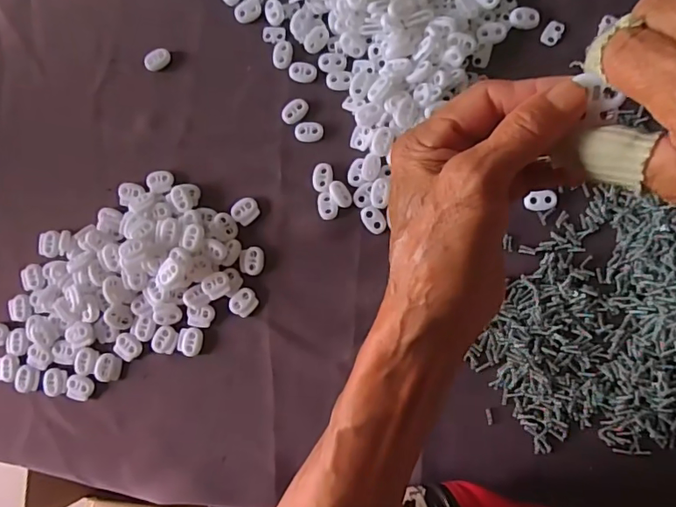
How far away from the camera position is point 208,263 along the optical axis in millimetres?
393

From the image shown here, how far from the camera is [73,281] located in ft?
1.318

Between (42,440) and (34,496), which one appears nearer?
(42,440)

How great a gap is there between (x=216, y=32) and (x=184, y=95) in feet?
0.193

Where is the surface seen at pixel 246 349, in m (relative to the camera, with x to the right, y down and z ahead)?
(-0.072, 0.075, 0.393)

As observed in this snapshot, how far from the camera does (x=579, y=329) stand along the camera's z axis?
0.362 metres

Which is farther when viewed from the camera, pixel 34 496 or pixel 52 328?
pixel 34 496

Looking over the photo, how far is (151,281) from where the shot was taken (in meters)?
0.395

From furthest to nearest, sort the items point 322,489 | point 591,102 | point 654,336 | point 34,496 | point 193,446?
1. point 34,496
2. point 193,446
3. point 654,336
4. point 322,489
5. point 591,102

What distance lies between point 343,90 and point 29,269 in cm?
29.5

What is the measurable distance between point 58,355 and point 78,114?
0.662 feet

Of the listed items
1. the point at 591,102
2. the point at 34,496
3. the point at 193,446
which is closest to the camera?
the point at 591,102

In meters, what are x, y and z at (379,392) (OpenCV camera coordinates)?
(0.019, 0.063, 0.229)

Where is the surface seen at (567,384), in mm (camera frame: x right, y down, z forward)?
(163, 93, 358)

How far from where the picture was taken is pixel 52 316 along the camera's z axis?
408mm

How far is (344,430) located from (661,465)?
25.0 centimetres

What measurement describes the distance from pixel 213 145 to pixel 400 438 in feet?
0.919

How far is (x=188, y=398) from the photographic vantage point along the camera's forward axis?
0.395 metres

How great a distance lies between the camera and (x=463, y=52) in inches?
14.72

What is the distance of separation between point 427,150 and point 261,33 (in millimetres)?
261

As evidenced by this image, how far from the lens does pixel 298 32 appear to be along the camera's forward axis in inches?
15.94

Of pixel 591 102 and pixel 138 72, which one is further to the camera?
pixel 138 72

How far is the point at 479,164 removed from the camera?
191 mm
